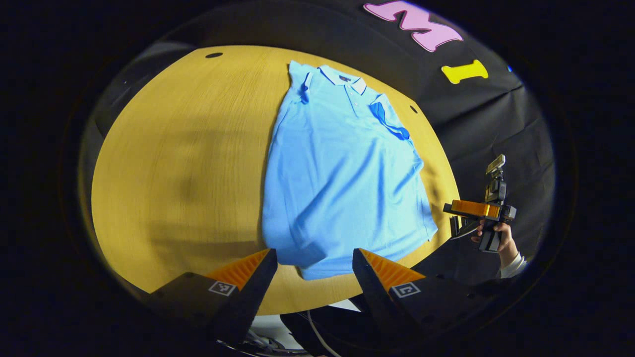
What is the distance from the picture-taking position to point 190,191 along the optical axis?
139 mm

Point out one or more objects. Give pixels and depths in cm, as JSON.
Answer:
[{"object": "worktop", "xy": [188, 163], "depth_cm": 14.6}, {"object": "shirt", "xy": [342, 173], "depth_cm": 23.3}]

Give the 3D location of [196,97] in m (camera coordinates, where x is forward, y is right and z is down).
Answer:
(0.173, -0.206, -0.166)

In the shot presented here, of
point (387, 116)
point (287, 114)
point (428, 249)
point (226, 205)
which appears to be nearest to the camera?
point (226, 205)

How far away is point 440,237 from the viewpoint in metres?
0.33

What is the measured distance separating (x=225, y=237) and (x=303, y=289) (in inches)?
4.63

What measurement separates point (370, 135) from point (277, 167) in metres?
0.22

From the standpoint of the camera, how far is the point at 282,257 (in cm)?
15.6

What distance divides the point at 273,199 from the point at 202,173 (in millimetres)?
95

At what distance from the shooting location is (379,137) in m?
0.32

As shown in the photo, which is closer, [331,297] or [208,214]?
[208,214]

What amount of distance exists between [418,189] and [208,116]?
17.82 inches

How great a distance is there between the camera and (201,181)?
0.489ft

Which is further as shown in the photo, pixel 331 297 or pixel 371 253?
pixel 331 297

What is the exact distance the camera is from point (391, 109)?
404 mm

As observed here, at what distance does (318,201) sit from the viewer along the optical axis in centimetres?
19.9

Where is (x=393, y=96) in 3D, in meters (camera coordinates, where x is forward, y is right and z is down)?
(0.510, 0.320, -0.405)

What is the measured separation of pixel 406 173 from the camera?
0.32 m
